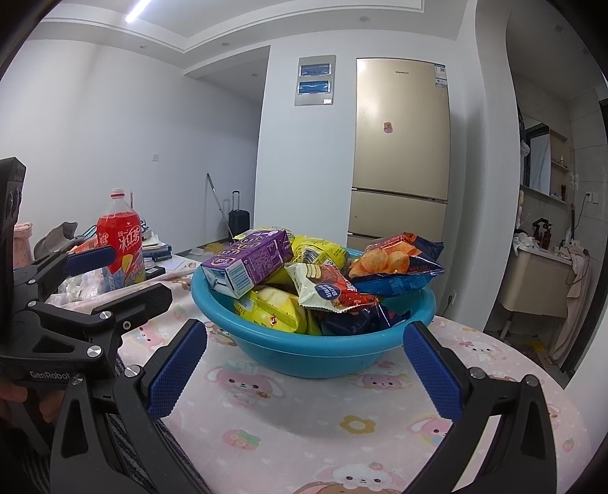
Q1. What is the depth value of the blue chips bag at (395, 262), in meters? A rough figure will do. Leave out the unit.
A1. 0.27

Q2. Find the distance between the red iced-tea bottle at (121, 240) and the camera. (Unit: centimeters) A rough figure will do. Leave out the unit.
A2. 34

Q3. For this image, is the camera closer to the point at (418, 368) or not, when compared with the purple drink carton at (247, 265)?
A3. Yep

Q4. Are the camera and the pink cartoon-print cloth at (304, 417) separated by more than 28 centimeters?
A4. Nope

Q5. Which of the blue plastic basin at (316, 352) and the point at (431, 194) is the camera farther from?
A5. point at (431, 194)

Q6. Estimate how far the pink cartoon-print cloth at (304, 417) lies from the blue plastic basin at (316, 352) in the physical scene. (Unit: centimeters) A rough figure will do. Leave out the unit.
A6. 9

